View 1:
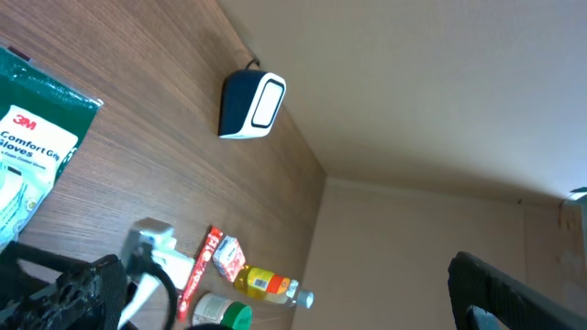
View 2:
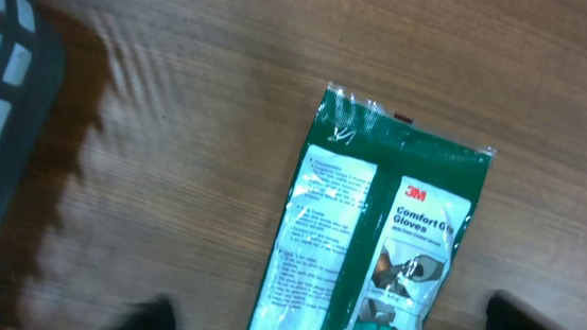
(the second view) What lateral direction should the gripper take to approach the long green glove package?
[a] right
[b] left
a
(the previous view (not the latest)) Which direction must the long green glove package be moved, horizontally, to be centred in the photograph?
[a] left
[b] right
b
